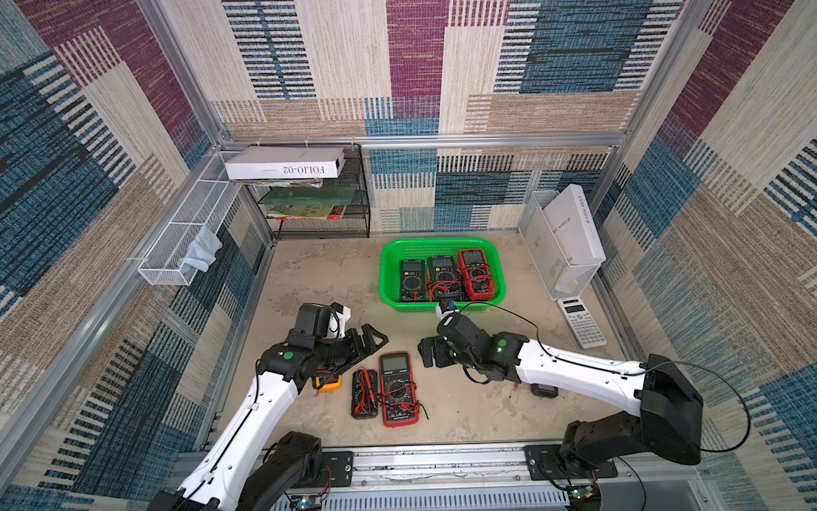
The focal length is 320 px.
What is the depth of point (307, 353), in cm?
55.6
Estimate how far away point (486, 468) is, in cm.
76.1
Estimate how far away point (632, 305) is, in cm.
98.7
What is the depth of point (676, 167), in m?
0.803
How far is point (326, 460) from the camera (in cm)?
75.8
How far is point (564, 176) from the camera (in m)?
1.090
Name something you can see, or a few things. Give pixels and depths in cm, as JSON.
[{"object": "black wire shelf", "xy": [330, 209], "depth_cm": 104.1}, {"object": "white folio box", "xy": [329, 162], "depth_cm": 80.7}, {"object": "clear file holder", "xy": [559, 235], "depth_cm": 101.8}, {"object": "black multimeter with leads", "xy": [364, 382], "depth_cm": 84.2}, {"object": "large red multimeter", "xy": [398, 388], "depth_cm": 83.2}, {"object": "white box in holder", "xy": [568, 219], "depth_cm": 98.6}]
